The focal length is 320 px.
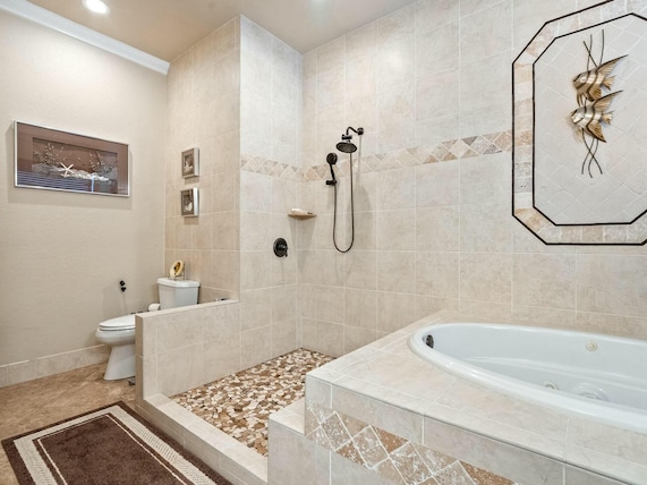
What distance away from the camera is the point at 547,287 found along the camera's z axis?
5.79ft

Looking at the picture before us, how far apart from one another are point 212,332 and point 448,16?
266cm

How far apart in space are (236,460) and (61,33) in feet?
10.7

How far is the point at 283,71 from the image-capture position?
2.73 meters

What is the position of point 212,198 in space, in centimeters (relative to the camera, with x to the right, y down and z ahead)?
(-90, -36, 262)

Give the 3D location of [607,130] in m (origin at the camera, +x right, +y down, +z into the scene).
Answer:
(1.45, -0.57, 1.60)

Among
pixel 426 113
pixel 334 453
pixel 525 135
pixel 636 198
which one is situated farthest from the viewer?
pixel 426 113

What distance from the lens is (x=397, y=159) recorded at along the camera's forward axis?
2311 millimetres

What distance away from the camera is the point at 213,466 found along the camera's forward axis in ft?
4.96

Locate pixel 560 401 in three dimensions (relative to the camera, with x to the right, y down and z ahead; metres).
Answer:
(0.67, 0.45, 0.89)

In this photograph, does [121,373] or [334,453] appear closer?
[334,453]

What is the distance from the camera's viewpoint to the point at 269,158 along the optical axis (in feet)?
8.59

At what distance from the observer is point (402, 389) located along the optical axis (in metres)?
1.03

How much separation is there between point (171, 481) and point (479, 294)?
188 centimetres

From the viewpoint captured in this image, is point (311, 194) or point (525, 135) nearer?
point (525, 135)

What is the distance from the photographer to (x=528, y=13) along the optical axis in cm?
181

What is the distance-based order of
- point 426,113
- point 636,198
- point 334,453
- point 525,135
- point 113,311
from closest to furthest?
point 334,453 < point 636,198 < point 525,135 < point 426,113 < point 113,311

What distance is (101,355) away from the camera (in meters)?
2.74

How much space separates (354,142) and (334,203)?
51 cm

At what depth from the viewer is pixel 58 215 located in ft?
8.24

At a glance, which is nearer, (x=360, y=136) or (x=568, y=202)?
(x=568, y=202)

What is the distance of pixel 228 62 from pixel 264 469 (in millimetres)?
2676

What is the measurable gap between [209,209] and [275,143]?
0.78 metres
